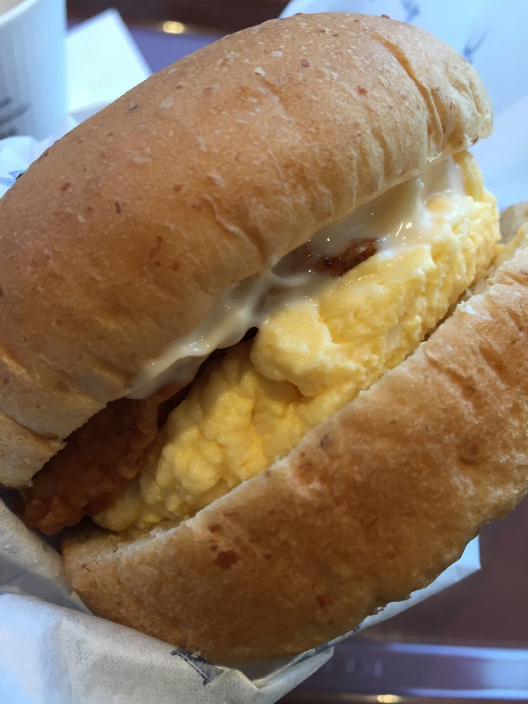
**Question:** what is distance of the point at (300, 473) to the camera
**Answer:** 132 mm.

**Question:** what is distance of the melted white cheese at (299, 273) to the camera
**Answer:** 147 mm.

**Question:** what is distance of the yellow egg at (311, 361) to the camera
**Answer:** 141 mm.

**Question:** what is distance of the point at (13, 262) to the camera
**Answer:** 135 mm.

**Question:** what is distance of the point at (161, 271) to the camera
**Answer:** 128 mm.

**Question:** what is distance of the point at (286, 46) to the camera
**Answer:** 139 mm.

